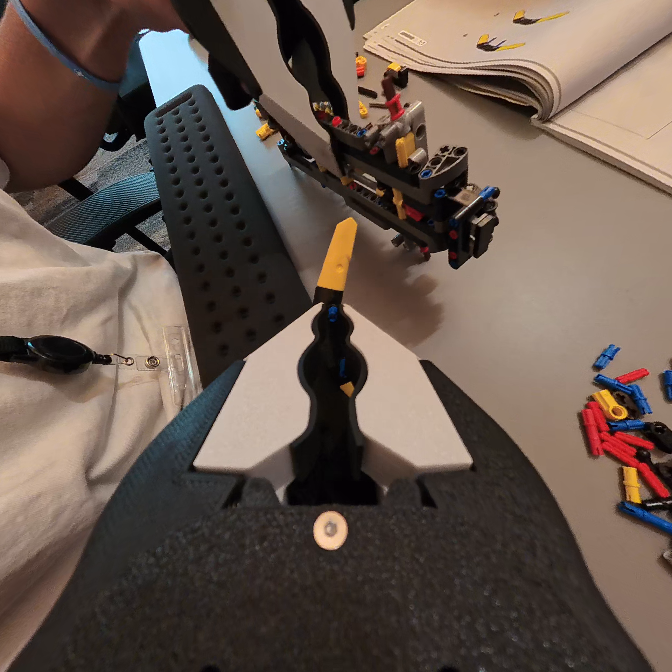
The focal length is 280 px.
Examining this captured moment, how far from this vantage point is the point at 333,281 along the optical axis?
156mm

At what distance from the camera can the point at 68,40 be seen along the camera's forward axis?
207 mm

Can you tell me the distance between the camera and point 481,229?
135mm

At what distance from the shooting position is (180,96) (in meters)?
0.363

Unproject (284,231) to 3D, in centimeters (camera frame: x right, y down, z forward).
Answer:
(-4.9, -9.9, 26.7)

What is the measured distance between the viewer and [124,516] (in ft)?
0.180

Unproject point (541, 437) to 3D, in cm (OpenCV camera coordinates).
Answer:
(11.7, 5.8, 16.1)

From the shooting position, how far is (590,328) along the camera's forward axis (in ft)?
0.573

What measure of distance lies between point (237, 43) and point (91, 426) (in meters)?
0.233

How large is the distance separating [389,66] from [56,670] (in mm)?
440

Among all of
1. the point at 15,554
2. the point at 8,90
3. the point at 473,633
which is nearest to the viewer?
the point at 473,633

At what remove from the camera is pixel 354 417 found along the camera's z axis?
76 mm

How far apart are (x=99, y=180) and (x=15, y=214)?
6.983 ft

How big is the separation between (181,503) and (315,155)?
0.200m

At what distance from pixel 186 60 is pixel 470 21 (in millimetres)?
421

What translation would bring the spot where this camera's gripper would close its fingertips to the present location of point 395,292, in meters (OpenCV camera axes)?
(0.047, -0.018, 0.064)

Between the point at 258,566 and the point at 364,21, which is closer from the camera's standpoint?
the point at 258,566

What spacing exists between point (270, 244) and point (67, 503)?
210 mm

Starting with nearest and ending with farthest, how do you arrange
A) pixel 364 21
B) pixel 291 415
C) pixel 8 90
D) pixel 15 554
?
pixel 291 415, pixel 15 554, pixel 8 90, pixel 364 21

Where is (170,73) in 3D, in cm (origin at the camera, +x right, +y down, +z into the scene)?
(-26.0, -41.4, 44.5)

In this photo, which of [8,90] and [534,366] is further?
[8,90]

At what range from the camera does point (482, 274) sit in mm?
204

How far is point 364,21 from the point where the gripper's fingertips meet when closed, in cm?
44.2

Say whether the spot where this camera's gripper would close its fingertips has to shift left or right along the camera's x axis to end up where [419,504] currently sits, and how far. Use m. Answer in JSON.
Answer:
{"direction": "right", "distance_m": 0.018}

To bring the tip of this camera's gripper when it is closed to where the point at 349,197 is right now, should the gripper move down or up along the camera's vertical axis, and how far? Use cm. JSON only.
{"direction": "up", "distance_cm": 8.9}

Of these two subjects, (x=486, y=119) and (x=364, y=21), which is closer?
(x=486, y=119)

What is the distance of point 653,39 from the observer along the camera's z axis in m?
0.221
